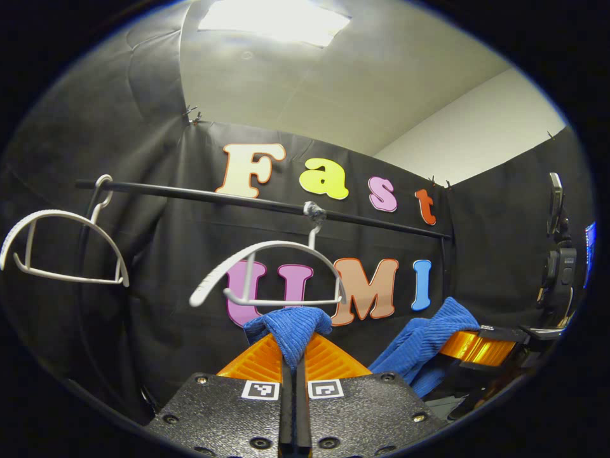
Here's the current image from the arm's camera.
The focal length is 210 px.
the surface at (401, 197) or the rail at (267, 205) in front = The rail at (267, 205)
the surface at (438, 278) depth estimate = 84.3 cm
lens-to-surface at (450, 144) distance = 131.4 cm
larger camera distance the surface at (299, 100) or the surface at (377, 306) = The surface at (299, 100)
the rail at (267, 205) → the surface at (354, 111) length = 185.2 cm
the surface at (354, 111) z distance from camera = 158.7 cm
